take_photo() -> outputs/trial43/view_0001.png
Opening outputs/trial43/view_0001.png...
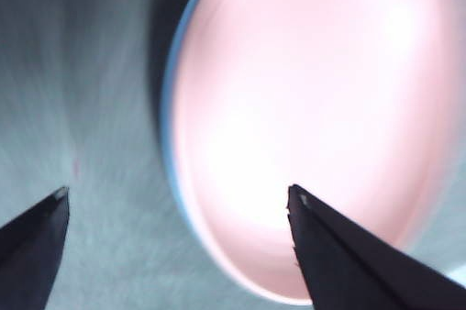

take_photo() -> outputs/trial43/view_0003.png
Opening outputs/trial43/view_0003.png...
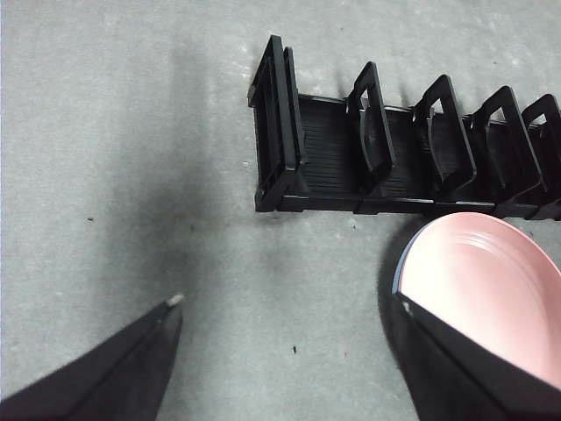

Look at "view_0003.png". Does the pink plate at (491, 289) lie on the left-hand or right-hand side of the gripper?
right
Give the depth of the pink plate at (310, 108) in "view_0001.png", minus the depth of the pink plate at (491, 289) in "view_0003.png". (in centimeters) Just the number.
-14.4
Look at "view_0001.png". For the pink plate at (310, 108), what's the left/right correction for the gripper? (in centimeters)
right 7.1
